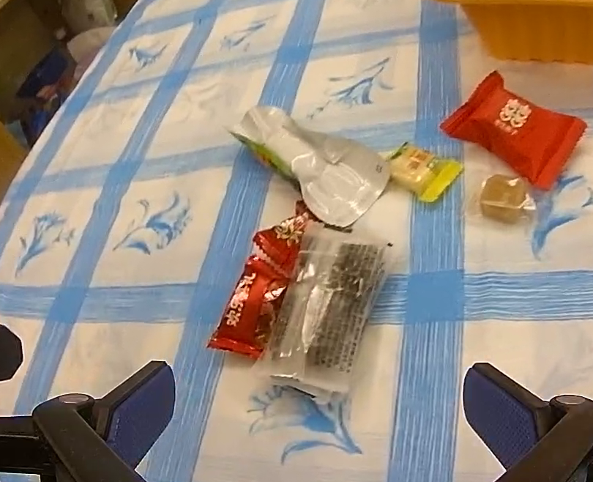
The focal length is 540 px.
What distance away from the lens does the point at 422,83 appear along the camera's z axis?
0.35 meters

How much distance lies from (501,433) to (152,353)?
226 millimetres

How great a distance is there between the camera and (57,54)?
119.3 centimetres

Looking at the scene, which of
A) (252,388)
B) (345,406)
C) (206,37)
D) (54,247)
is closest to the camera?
(345,406)

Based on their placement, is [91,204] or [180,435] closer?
[180,435]

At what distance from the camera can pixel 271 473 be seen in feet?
0.75

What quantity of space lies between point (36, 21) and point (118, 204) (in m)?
1.27

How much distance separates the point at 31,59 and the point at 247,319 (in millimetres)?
1373

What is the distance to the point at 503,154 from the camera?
277mm

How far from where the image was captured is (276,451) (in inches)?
9.28

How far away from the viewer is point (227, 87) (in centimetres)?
42.8

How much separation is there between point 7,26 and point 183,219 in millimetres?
1294

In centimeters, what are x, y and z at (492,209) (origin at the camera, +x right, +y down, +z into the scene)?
(9.7, -1.6, 26.1)

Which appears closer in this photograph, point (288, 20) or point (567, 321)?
point (567, 321)

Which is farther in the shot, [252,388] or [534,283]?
[252,388]

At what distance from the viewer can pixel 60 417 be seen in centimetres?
8.4

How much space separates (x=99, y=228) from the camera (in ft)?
1.24

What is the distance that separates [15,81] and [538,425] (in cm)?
146.6

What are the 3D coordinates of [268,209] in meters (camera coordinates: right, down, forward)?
(-0.017, -0.019, 0.327)

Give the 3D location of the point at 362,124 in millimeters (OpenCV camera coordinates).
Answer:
(42, -75, 344)

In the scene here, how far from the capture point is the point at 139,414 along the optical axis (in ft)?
0.35

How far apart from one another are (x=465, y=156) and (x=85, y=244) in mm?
263

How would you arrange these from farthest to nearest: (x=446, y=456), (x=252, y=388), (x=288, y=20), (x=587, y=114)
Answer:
(x=288, y=20), (x=587, y=114), (x=252, y=388), (x=446, y=456)
